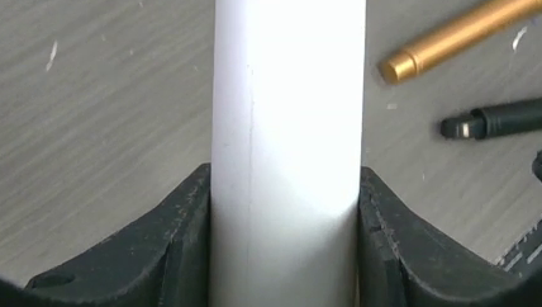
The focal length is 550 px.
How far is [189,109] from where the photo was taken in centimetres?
45.8

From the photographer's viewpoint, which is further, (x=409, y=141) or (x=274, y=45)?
(x=409, y=141)

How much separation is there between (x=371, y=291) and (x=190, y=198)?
4.2 cm

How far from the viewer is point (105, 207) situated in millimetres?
434

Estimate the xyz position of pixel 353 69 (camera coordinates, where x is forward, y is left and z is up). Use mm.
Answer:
(111, -17, 17)

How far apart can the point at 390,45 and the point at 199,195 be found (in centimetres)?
42.9

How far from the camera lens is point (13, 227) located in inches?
16.40

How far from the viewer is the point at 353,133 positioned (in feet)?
0.369

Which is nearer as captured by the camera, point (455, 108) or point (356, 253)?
point (356, 253)

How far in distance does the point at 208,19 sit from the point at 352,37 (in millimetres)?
380

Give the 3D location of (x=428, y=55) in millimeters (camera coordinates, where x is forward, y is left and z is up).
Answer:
(490, -144, 90)

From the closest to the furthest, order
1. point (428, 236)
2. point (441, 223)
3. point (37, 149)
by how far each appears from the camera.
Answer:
point (428, 236) → point (37, 149) → point (441, 223)

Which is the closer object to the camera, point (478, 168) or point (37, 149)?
point (37, 149)

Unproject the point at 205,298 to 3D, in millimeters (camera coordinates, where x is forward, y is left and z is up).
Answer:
(121, 14, -31)

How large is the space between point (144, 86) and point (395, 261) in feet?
1.298

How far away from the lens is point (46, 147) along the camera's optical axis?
1.403 feet

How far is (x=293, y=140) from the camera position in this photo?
0.353 ft

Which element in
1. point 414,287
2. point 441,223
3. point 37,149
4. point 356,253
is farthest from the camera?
point 441,223

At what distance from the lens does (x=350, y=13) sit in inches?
4.27

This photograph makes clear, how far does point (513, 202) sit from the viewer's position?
525 mm

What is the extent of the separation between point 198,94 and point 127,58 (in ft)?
0.212

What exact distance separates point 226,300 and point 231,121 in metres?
0.036

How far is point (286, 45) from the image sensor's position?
10.6 cm
